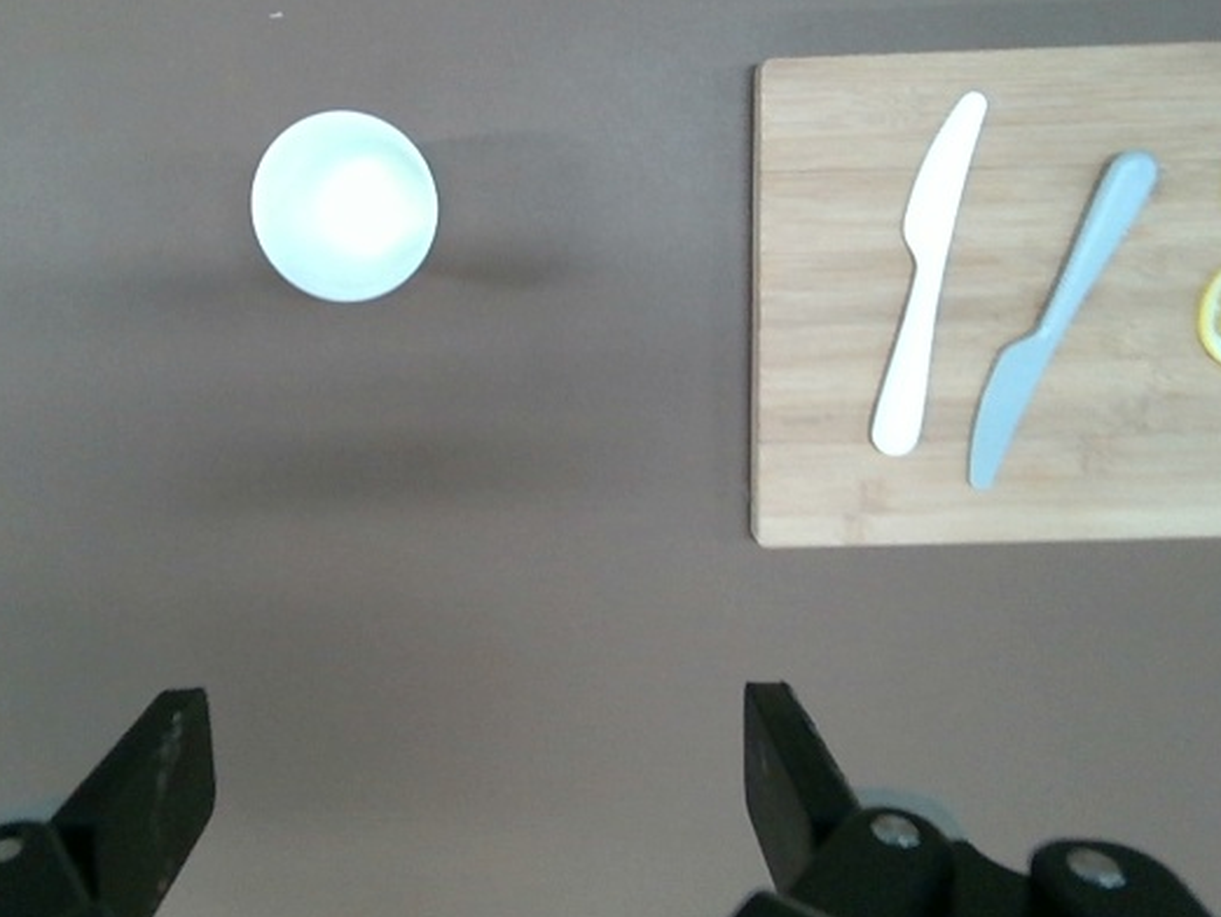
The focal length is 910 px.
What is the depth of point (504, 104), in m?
0.436
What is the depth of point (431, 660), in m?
0.485
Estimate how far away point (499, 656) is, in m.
0.484
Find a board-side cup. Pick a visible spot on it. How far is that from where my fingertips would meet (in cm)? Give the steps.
Where the fingertips would meet: at (476, 700), depth: about 16.4 cm
Board-side cup: at (345, 209), depth: about 39.0 cm
Forward = object depth - fingertip depth = 39.0 - 16.4 = 22.6 cm
Right of the fingertips: about -7.2 cm
Down from the fingertips: about -12.9 cm
Distance = sqrt(forward^2 + right^2 + down^2) = sqrt(22.6^2 + (-7.2)^2 + (-12.9)^2) = 27.0 cm
